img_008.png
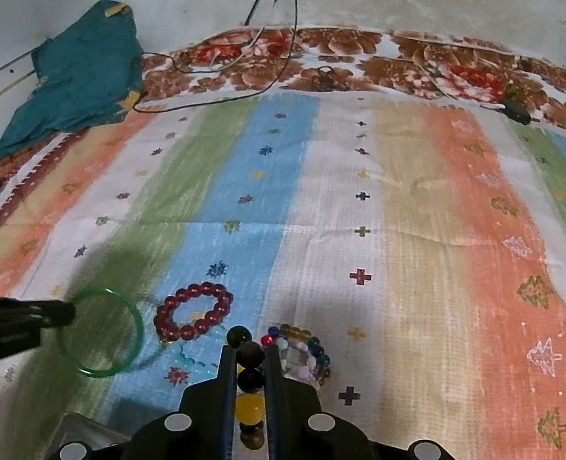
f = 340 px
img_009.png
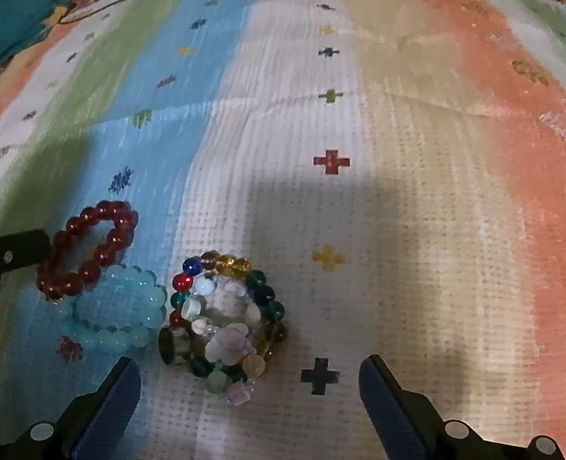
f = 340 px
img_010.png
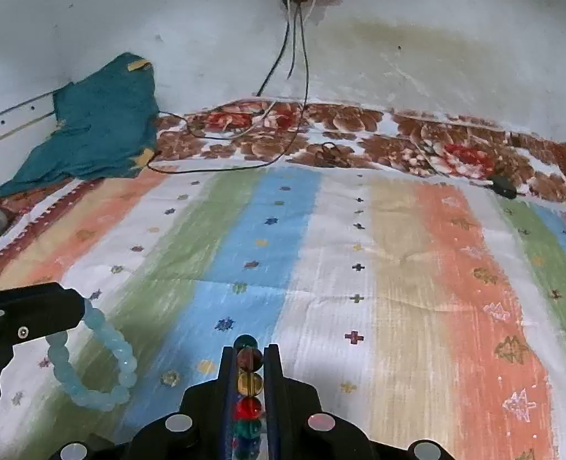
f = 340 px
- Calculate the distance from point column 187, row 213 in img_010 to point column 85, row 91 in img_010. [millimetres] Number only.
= 817
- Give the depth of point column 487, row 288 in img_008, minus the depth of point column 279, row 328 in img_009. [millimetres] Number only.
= 138
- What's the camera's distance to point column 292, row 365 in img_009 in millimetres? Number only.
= 139
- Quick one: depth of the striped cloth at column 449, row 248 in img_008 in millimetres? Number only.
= 323
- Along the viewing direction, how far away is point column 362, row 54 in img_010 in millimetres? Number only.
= 881
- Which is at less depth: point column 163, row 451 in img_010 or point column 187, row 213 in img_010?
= point column 163, row 451 in img_010
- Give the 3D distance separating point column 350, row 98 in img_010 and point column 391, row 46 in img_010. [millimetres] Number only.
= 210
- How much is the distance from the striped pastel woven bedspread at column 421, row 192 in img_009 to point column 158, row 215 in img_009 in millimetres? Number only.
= 150
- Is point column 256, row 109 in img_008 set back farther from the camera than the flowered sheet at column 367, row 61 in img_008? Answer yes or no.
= No
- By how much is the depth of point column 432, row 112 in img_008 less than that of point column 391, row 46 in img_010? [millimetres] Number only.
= 271
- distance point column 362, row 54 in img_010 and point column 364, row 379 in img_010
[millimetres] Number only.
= 895
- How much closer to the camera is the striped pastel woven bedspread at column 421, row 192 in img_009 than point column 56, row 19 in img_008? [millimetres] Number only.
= 685
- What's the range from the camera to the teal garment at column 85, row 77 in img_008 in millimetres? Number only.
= 744
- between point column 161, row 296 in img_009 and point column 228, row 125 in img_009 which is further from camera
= point column 228, row 125 in img_009
